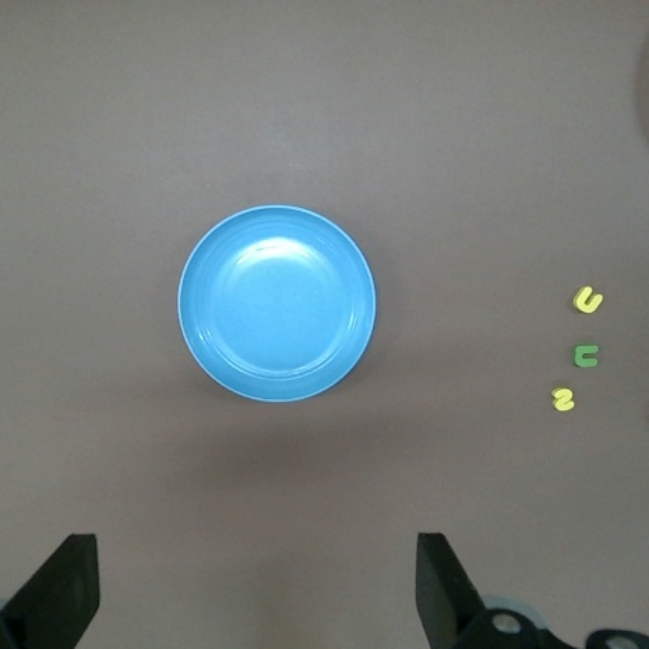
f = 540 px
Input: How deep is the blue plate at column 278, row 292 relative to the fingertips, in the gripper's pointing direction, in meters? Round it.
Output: 0.40 m
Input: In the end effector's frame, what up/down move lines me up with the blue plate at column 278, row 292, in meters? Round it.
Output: 0.08 m up
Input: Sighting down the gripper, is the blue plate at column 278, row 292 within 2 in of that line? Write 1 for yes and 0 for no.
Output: 0
